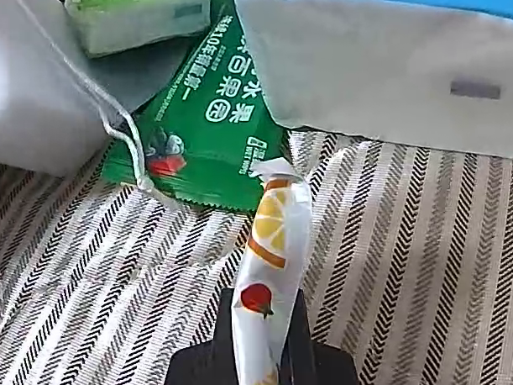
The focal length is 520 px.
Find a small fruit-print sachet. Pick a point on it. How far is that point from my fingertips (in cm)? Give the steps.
Where the fingertips would meet: pixel (265, 315), depth ≈ 12.9 cm
Small fruit-print sachet: pixel (270, 272), depth ≈ 9.7 cm
Ahead = object depth - fingertip depth = 9.7 - 12.9 = -3.2 cm
Right of the fingertips ≈ 0.1 cm
Down from the fingertips ≈ -1.8 cm
Total distance = sqrt(ahead^2 + right^2 + down^2) = sqrt((-3.2)^2 + 0.1^2 + (-1.8)^2) = 3.7 cm
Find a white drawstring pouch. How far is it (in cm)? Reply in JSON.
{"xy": [16, 79], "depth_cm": 15.6}
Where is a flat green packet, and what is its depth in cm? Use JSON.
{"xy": [216, 122], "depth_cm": 18.0}
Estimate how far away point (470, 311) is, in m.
0.13
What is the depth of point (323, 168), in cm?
16.9
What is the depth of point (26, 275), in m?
0.16
